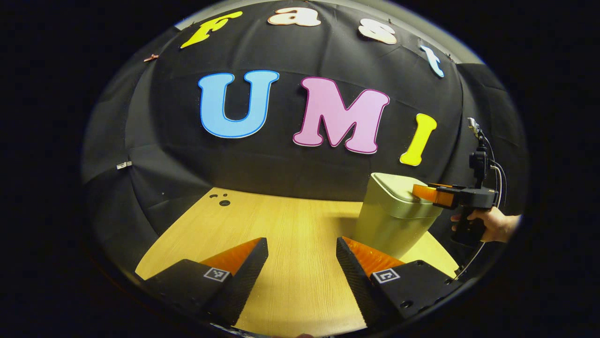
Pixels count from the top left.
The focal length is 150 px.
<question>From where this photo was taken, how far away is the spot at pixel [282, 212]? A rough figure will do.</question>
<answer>~24 inches</answer>
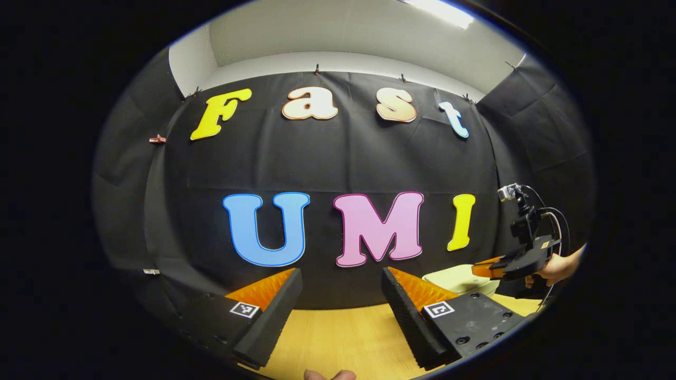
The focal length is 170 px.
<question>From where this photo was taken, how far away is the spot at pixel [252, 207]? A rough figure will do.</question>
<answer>~22 inches</answer>
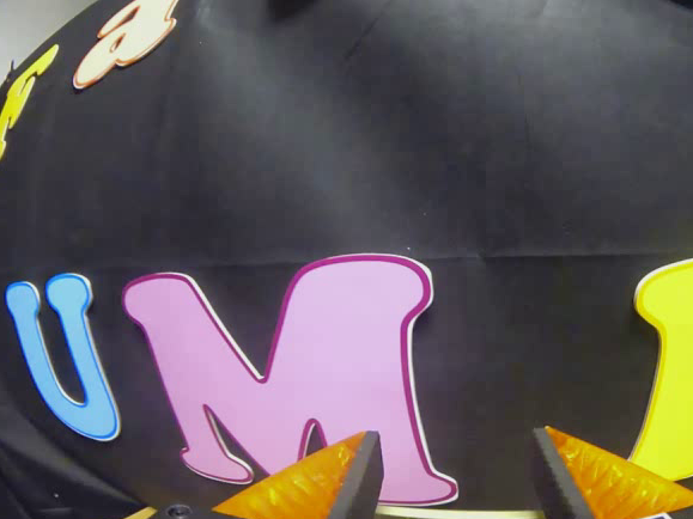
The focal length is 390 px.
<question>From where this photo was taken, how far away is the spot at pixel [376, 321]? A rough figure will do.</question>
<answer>~11 inches</answer>
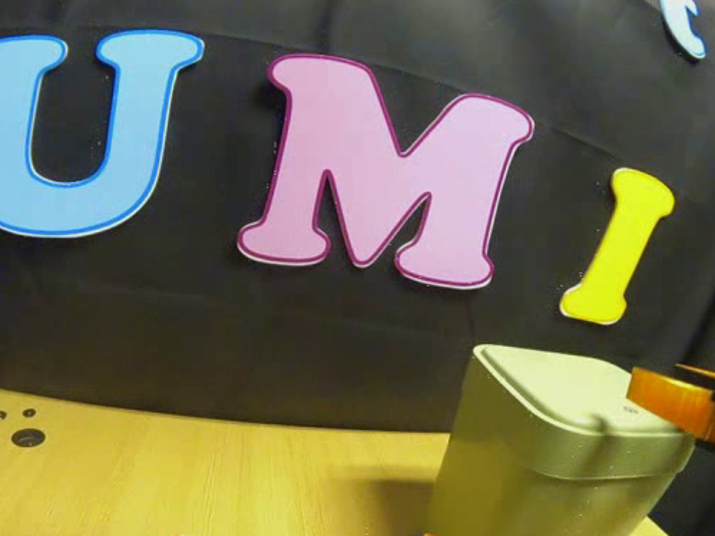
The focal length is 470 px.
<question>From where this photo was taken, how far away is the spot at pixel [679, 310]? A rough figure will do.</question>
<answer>~30 inches</answer>
